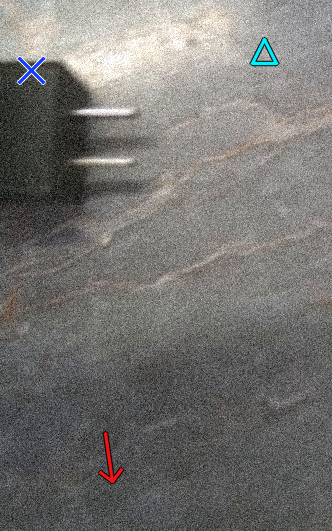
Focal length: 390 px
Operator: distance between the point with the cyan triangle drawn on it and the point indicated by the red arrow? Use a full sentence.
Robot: Between the point with the cyan triangle drawn on it and the point indicated by the red arrow, the distance is 12.6 centimeters.
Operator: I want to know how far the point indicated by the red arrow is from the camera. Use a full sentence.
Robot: By my estimate, the point indicated by the red arrow is 12.4 centimeters from the camera.
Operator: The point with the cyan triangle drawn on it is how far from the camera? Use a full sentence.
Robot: The distance from the camera to the point with the cyan triangle drawn on it comes out to 9.9 centimeters.
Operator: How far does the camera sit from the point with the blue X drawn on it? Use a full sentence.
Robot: From the lens, the point with the blue X drawn on it is about 8.3 centimeters away.
